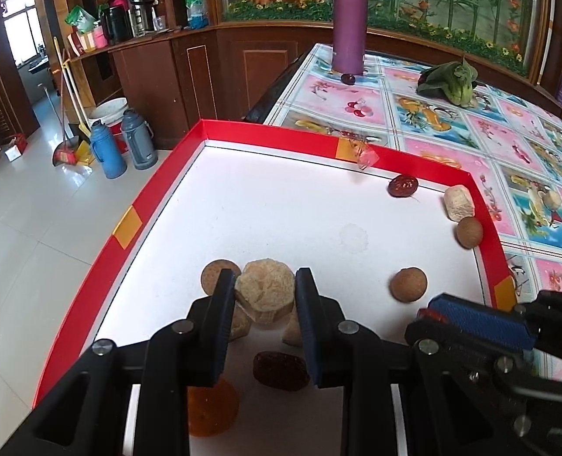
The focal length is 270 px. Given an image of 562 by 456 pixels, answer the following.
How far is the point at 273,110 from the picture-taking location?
11.53 inches

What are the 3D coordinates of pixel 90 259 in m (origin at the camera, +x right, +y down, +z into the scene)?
(-0.881, 0.163, 1.015)

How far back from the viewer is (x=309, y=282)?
0.356 feet

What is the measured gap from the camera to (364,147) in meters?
0.205

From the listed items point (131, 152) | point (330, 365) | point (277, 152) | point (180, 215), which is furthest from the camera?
point (131, 152)

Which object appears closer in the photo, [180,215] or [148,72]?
[180,215]

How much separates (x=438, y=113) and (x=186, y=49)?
1.229 metres

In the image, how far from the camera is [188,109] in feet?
4.301

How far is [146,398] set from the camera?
0.161 feet

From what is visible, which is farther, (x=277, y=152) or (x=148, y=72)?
(x=148, y=72)

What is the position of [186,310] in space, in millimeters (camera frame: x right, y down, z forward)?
(-53, 48, 142)

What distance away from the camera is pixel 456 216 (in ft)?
0.631

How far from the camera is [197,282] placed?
0.154 m

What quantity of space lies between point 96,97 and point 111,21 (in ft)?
2.214

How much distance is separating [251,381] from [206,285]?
5.6 cm

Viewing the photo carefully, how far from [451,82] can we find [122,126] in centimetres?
149.6

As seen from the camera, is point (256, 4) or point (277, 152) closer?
point (277, 152)

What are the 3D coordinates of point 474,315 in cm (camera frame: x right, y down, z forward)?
(8.6, 4.0, 9.2)

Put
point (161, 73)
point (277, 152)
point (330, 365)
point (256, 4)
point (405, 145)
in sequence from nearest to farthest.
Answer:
point (330, 365)
point (277, 152)
point (405, 145)
point (256, 4)
point (161, 73)

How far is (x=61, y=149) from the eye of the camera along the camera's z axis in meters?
1.452

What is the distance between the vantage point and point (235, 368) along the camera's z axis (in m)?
0.123

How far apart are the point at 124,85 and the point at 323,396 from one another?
1684 mm

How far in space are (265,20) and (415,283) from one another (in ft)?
4.415
